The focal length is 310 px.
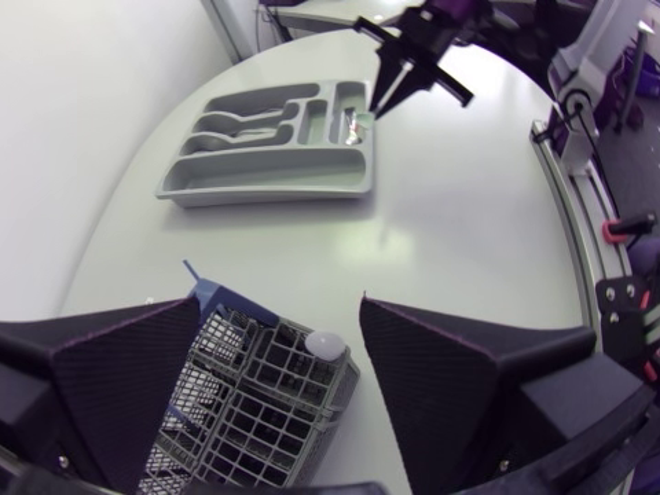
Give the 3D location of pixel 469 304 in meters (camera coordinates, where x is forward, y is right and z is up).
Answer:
(0.335, 0.164, -0.068)

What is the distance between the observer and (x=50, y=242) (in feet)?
1.469

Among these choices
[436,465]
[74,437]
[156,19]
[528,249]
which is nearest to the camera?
[74,437]

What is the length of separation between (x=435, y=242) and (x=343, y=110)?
1.029 feet

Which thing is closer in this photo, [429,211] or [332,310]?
[332,310]

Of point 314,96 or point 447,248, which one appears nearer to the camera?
point 447,248

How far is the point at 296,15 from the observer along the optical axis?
972mm

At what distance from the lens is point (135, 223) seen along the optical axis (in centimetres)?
52.6

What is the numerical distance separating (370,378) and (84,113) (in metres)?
0.779

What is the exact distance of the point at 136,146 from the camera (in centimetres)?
69.1

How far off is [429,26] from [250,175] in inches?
14.75

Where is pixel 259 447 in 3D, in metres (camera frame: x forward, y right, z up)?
(0.199, -0.048, -0.154)

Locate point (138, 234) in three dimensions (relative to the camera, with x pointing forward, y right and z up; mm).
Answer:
(508, -359, 20)

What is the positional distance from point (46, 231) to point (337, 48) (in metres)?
0.827

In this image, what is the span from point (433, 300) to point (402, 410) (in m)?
0.286

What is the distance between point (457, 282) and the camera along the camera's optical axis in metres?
0.351

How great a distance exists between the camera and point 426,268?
14.54 inches

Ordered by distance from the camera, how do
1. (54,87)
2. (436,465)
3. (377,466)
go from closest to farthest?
(436,465), (377,466), (54,87)

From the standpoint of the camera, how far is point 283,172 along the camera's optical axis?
0.493 m

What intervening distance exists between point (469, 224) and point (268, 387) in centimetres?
31.3

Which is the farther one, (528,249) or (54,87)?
(54,87)

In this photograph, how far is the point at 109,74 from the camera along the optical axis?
55.8cm

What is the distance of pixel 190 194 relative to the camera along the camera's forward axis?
17.57 inches
